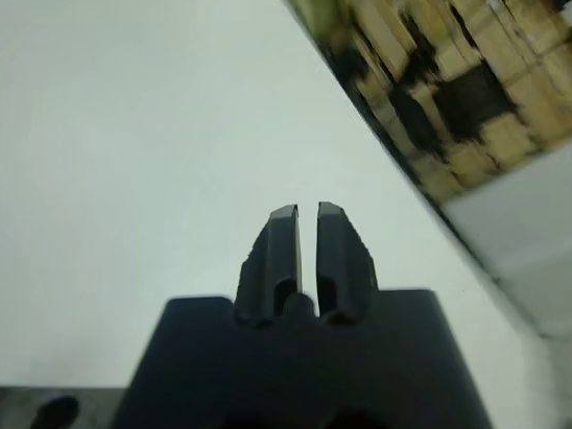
depth from camera for the spot at 490,365
I need it in inches.
Answer: approximately 16.9 in
Give the depth of the spot at 516,52 relative to the camera. I need it in inches.
Answer: approximately 71.6 in
I'd like the distance from the camera to the spot at 3,7. I need it in inches.
Answer: approximately 9.4 in
